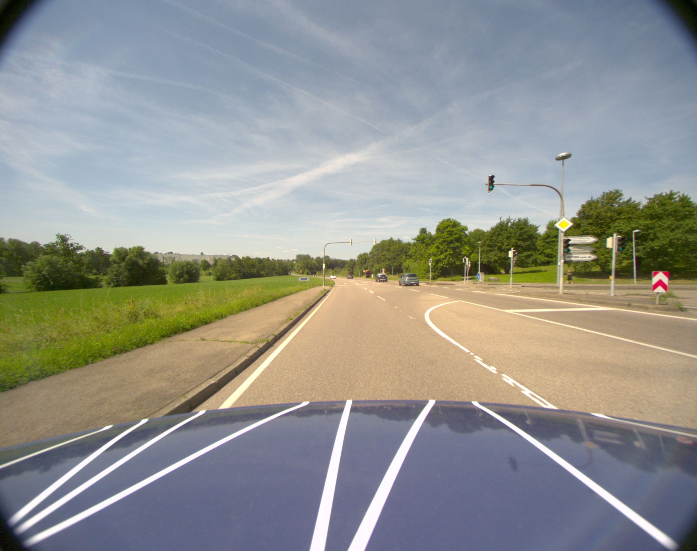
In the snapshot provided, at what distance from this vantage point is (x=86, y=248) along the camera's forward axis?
210 feet

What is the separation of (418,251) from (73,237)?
3449 inches

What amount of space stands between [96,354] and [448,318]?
9.01 meters

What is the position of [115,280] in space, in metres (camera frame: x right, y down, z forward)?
(-70.75, 0.68, 73.99)

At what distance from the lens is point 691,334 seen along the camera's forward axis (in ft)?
19.2

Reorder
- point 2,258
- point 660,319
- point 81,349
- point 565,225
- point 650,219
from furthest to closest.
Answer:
point 2,258 > point 650,219 > point 565,225 > point 660,319 > point 81,349

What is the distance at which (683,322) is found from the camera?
7043 mm

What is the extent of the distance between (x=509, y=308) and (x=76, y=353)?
520 inches

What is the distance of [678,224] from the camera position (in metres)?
29.4

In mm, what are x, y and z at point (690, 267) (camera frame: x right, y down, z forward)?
(40554, -1271, 29112)

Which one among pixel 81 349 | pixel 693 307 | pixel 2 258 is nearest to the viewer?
pixel 81 349

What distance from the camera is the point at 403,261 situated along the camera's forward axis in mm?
64859

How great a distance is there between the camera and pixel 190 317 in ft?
25.3

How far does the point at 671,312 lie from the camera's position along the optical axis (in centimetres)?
819

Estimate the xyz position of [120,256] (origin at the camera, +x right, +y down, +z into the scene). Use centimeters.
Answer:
(-7203, -673, 7696)

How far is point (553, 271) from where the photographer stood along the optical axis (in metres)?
49.8

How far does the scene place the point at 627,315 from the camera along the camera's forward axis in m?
8.15

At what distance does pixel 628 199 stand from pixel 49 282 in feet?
364

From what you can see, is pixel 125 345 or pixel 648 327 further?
pixel 648 327

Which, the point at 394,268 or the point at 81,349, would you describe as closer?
the point at 81,349

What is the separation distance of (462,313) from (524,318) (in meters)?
2.05

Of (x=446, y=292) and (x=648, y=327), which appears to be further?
(x=446, y=292)

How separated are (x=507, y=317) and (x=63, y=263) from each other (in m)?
89.2
